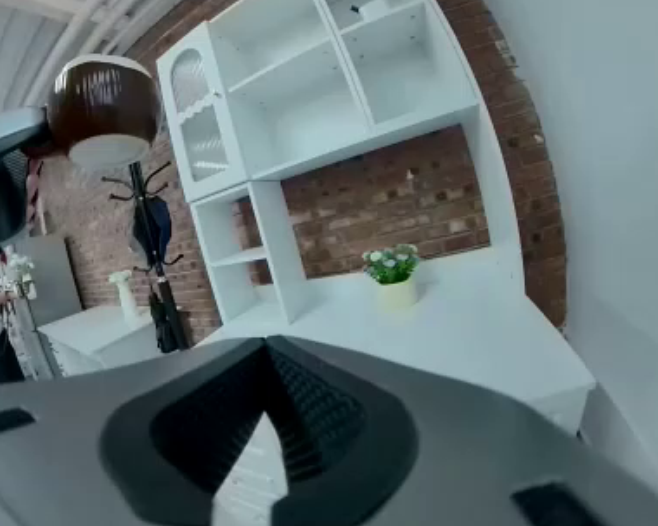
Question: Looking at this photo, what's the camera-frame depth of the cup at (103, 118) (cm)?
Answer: Roughly 12.2 centimeters from the viewpoint.

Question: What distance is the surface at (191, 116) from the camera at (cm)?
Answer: The depth is 75.7 centimeters.

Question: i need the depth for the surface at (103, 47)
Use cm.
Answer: Estimated at 94.1 centimeters.

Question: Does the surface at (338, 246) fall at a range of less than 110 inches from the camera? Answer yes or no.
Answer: yes

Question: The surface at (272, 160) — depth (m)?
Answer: The depth is 0.956 meters.

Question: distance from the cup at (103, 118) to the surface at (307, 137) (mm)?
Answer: Estimated: 904 millimeters.

